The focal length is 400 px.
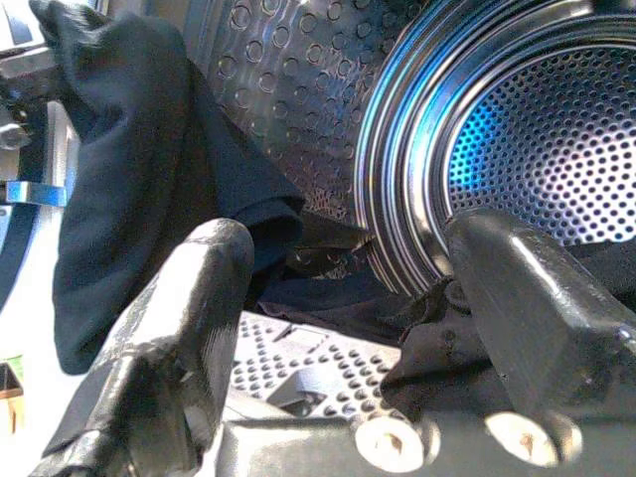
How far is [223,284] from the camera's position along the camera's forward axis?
0.238 feet

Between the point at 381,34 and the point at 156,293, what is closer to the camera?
the point at 156,293

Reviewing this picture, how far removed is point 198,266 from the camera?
7.0cm

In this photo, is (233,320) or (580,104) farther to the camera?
(580,104)

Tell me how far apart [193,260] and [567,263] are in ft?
0.21

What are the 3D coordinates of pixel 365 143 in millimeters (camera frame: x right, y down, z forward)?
(78, -148, 657)

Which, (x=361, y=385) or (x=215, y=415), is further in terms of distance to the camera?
(x=361, y=385)

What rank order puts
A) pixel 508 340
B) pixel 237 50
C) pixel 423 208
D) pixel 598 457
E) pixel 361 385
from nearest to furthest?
pixel 598 457, pixel 508 340, pixel 361 385, pixel 237 50, pixel 423 208

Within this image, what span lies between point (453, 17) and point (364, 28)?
12.7 centimetres

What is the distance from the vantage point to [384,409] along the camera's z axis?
16.4 centimetres

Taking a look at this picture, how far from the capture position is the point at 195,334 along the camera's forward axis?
61mm

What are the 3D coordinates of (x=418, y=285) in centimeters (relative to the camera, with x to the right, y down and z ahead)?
(16.9, 8.5, 67.1)

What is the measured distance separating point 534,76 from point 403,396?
57.8 centimetres

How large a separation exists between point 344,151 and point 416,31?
0.20 meters

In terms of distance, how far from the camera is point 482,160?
2.056 feet

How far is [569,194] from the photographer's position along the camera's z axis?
57.3 centimetres

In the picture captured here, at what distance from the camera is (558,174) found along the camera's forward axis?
57.6cm

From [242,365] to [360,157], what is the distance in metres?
0.51

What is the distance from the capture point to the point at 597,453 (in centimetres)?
5.2

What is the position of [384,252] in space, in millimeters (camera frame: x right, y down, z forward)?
(114, 31, 688)

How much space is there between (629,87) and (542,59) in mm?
112

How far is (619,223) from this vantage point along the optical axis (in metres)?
0.54

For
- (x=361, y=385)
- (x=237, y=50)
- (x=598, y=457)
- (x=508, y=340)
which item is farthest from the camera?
(x=237, y=50)
